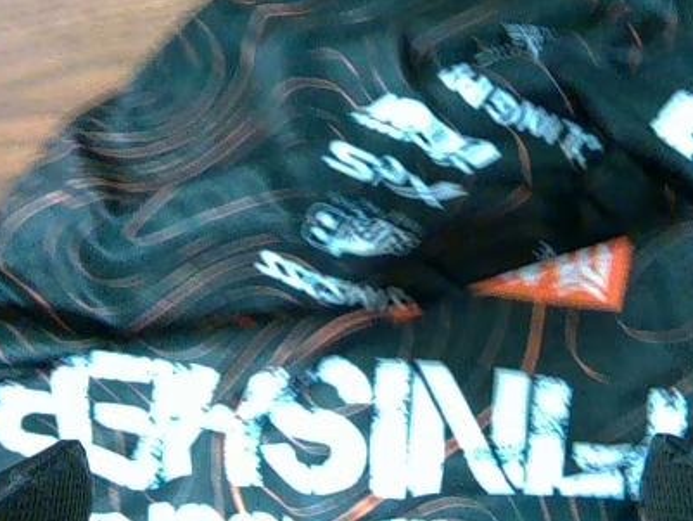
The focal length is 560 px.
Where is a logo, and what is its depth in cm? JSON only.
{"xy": [398, 116], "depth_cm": 25.8}
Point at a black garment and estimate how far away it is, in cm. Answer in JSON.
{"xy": [161, 288], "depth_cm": 24.9}
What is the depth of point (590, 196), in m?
0.243
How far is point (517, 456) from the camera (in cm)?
21.7
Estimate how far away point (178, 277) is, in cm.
25.0
